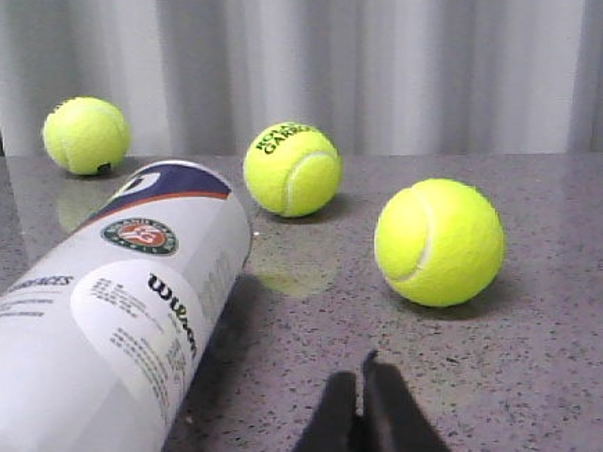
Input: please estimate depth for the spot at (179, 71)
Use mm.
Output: Depth: 628 mm.
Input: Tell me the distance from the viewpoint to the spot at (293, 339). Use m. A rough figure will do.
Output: Close to 0.32 m.
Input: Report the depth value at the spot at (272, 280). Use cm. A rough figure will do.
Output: Maybe 38 cm.
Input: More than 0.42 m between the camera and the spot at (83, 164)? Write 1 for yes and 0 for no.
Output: 1
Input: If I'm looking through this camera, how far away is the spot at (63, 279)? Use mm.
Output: It's about 229 mm away.
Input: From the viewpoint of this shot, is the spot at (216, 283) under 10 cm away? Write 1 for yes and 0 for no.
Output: 0
